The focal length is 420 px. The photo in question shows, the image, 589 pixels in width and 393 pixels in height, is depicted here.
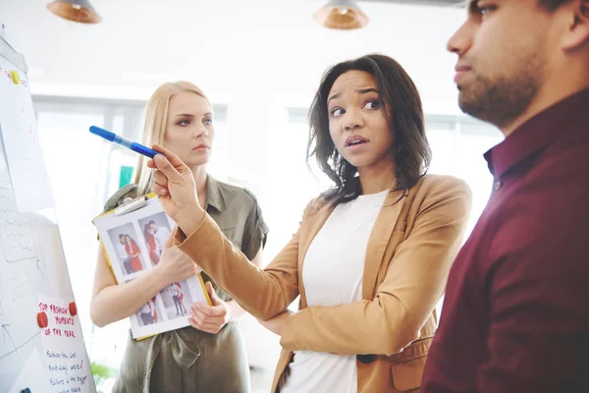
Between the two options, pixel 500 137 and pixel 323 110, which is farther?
pixel 500 137

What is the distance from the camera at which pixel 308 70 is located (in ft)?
10.7

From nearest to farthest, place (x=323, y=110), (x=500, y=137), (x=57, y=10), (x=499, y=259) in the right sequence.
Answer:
(x=499, y=259) < (x=323, y=110) < (x=57, y=10) < (x=500, y=137)

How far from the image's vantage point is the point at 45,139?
3.32 metres

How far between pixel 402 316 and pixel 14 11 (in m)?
3.58

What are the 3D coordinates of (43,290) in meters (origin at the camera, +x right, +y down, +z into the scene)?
(-0.61, 0.23, 1.02)

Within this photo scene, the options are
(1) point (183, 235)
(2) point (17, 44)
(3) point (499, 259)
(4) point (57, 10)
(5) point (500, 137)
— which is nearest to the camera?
(3) point (499, 259)

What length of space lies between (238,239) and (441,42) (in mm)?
2734

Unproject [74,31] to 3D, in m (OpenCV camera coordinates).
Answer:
(-1.65, -1.23, 3.16)

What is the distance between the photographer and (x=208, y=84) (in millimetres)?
3240

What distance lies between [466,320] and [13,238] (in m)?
0.94

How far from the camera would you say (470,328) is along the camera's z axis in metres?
0.50

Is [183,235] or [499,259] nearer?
[499,259]

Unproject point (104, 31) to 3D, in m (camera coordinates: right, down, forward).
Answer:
(-1.42, -1.23, 3.16)

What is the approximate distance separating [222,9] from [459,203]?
282cm

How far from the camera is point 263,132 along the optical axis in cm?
324

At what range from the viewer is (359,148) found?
38.1 inches

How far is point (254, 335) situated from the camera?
3006mm

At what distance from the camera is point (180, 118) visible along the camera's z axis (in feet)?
4.33

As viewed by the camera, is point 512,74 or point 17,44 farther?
point 17,44

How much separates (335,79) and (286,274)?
0.51 metres

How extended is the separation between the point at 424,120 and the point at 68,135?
10.4 feet

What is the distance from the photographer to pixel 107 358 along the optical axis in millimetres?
2965
